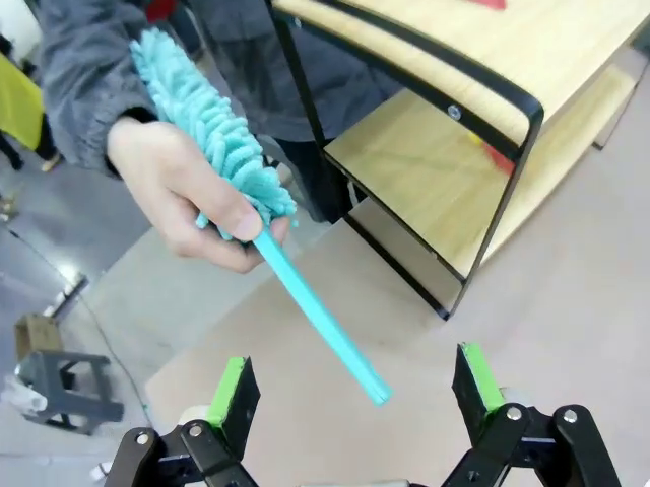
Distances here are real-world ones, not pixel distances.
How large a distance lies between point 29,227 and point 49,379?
61.31 inches

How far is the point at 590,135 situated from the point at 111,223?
7.064ft

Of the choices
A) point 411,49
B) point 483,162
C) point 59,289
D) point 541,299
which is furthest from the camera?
point 59,289

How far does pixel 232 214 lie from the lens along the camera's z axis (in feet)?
0.616

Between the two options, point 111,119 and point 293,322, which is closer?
point 111,119

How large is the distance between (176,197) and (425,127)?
272 mm

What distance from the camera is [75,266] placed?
5.841 ft

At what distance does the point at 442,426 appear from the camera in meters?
0.393

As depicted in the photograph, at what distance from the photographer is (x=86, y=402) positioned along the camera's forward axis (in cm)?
123.6

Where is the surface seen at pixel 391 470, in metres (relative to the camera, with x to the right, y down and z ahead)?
(0.074, 0.264, 0.384)

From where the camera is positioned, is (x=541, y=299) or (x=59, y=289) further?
(x=59, y=289)

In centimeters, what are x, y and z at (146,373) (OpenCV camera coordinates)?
(-81.1, 55.1, 144.0)

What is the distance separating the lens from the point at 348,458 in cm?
40.0

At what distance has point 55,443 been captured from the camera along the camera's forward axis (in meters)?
1.364

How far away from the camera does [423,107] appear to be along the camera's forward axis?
0.377 meters

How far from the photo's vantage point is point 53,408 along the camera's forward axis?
1.056 m

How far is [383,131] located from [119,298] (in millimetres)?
1710

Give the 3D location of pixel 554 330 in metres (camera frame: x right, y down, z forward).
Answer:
(0.288, 0.103, 0.406)

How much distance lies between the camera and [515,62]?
0.505 feet

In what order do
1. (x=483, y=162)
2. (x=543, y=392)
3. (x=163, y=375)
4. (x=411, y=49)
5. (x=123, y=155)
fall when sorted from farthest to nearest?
(x=163, y=375) > (x=543, y=392) > (x=483, y=162) > (x=123, y=155) > (x=411, y=49)

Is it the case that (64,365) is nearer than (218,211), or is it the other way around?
(218,211)

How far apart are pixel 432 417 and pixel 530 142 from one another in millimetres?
362

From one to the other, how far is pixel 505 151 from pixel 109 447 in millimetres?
1868
